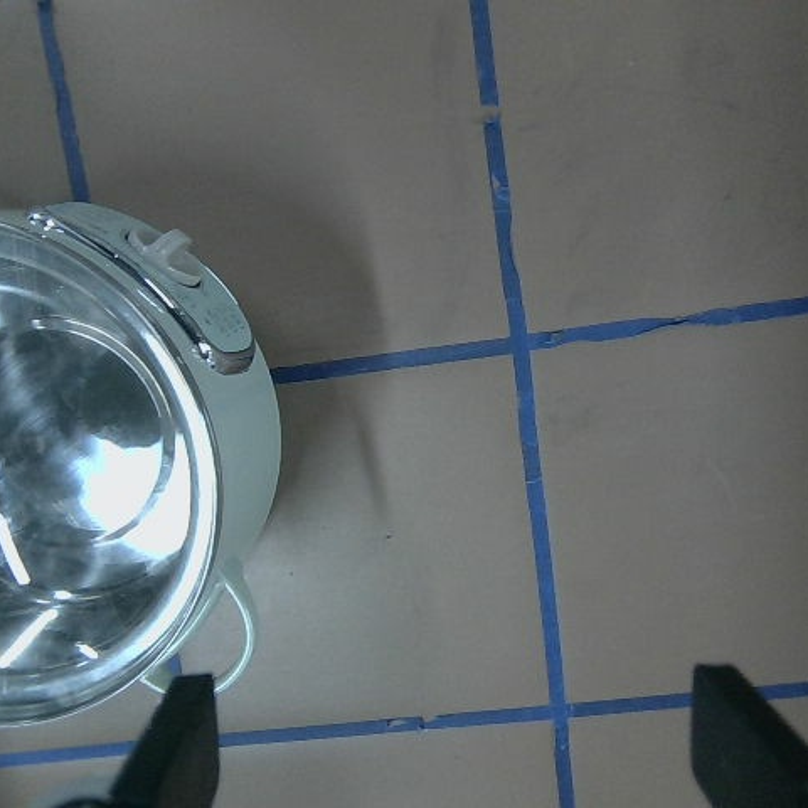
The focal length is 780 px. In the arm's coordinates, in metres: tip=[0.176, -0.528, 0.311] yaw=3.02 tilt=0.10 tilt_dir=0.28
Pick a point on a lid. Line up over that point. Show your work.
Lid: pixel (36, 489)
Spot straight below the gripper: (460, 433)
Gap right in the picture: about -0.244 m
Gap up in the picture: about -0.026 m
Picture right, in the arm's axes = (cos(yaw), sin(yaw)) = (cos(3.02), sin(3.02)) = (-0.993, 0.121)
Picture up, in the arm's axes = (-sin(yaw), cos(yaw)) = (-0.121, -0.993)
Move = gap right * picture right + gap up * picture up = -0.244 * (-0.993, 0.121) + (-0.026) * (-0.121, -0.993) = (0.245, -0.004) m
Target = tip + move = (0.176, -0.528) + (0.245, -0.004) = (0.421, -0.532) m
Length of the move = sqrt(0.245^2 + (-0.004)^2) = 0.245 m
Lined up to begin with (within 0.02 m)? 0.245 >= 0.02, so no
